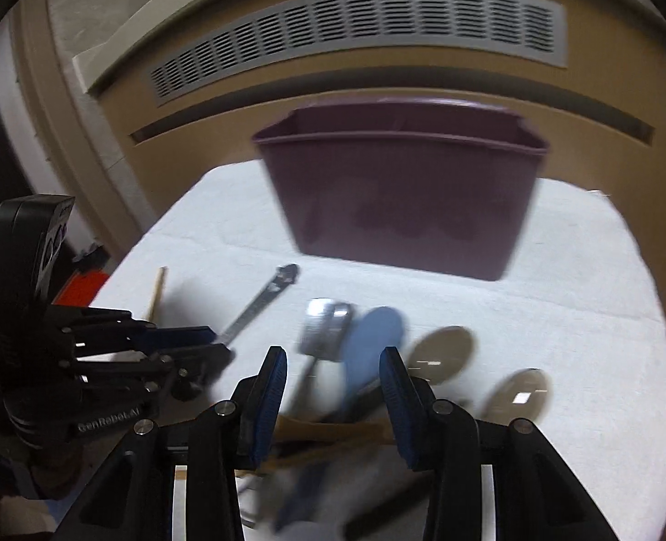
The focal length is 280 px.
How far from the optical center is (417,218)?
169 mm

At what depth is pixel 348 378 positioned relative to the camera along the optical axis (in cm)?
14.5

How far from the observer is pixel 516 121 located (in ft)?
0.489

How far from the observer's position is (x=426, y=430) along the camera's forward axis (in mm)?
69

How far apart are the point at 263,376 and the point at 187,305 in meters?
0.162

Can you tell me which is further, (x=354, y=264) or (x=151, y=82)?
(x=151, y=82)

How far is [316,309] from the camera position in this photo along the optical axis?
19.5 cm

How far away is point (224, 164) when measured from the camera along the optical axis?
1.409 feet

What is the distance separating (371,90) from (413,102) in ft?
0.429

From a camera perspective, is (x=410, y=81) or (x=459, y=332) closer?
(x=459, y=332)

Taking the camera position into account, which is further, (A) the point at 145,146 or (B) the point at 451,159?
(A) the point at 145,146

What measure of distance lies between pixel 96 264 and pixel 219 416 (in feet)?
6.209

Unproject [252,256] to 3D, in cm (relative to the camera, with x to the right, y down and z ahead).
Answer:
(-7.2, -1.2, 24.7)

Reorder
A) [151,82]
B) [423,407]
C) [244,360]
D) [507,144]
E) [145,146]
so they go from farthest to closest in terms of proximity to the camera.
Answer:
[145,146] → [151,82] → [244,360] → [507,144] → [423,407]

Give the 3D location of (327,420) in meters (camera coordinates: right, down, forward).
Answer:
(-0.003, 0.083, 0.141)

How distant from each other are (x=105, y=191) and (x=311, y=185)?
0.571 metres

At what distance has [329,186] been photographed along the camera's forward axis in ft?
0.576

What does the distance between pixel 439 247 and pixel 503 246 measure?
1.77 inches

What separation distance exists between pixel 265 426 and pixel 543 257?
0.232 meters

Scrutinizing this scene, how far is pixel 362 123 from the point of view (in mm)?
205

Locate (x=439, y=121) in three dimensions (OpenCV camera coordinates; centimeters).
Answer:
(8.0, -11.2, 18.0)

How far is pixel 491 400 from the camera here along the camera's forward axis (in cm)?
12.3

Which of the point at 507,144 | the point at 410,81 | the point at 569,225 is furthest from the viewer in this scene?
the point at 410,81
